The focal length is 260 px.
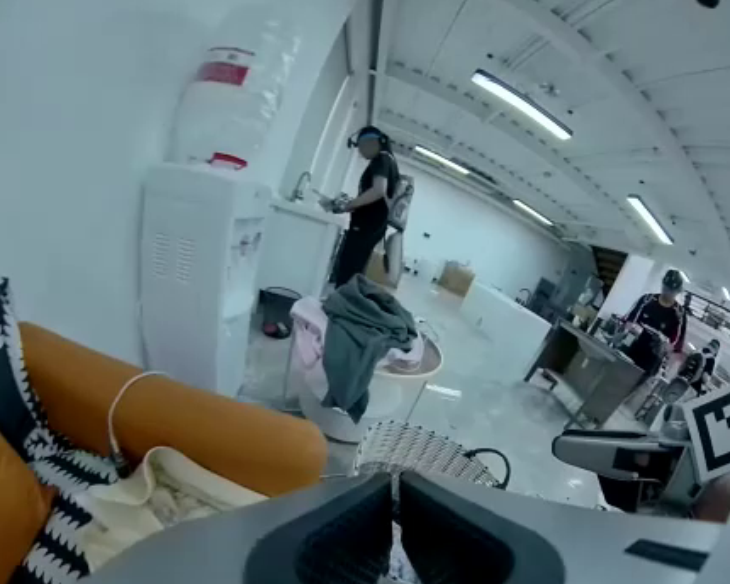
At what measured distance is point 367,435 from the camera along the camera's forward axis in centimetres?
51.7

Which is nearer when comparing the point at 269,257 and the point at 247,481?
the point at 247,481

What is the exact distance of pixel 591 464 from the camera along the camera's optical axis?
0.446 ft

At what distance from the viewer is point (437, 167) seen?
554.6 cm

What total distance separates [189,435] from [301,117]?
1.98m

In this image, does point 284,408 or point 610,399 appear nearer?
point 284,408

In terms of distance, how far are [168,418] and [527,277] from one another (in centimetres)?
624.3

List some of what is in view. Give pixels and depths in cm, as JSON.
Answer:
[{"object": "cream clothes", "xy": [172, 481], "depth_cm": 25.6}]

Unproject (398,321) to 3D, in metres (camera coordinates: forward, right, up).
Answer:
(0.775, 0.100, -0.089)

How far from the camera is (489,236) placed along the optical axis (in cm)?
537.9

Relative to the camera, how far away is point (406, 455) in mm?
587

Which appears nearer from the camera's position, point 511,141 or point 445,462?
point 445,462

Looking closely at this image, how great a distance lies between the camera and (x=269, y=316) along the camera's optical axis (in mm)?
1708

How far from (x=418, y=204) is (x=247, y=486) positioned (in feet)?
20.13

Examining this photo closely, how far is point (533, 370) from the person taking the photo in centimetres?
226.1

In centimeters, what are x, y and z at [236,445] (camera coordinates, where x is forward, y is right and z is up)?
(28.3, -17.5, -19.2)

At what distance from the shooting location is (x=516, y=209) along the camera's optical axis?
517.4 cm

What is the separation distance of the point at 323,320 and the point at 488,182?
5.74 metres
